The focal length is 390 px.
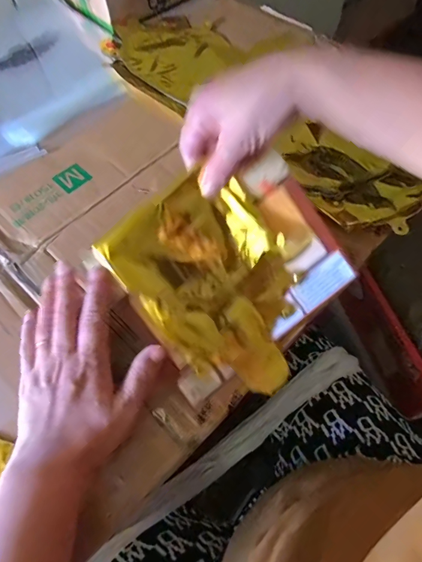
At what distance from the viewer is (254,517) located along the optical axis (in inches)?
16.66

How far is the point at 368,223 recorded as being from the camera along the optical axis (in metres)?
0.399

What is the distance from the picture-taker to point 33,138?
46.8cm

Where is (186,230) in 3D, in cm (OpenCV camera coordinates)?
(-2.2, -4.5, 34.2)

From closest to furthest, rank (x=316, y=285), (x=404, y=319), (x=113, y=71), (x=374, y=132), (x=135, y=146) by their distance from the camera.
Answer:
(x=374, y=132), (x=316, y=285), (x=135, y=146), (x=113, y=71), (x=404, y=319)

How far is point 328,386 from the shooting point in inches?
21.63

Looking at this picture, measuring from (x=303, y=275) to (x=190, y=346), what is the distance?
12.0 cm

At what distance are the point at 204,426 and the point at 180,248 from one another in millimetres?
153

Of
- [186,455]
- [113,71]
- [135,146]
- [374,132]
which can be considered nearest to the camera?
[374,132]

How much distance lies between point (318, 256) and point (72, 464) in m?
0.258

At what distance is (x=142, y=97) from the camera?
1.598ft

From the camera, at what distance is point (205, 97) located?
296 millimetres

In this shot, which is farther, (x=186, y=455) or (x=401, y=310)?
(x=401, y=310)

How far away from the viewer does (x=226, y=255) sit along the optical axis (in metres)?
0.346

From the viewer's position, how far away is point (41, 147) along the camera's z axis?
0.462m

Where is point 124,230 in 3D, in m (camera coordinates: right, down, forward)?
(-0.074, -0.043, 0.334)

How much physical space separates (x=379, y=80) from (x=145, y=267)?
222mm

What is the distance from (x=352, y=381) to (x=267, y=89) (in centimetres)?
43.0

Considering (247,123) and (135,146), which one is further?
(135,146)

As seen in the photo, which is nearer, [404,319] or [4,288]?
[4,288]

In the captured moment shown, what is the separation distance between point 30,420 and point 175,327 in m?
0.130

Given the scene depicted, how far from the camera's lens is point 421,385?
667 millimetres

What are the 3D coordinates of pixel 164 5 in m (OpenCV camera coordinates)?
(-0.070, -0.412, 0.579)
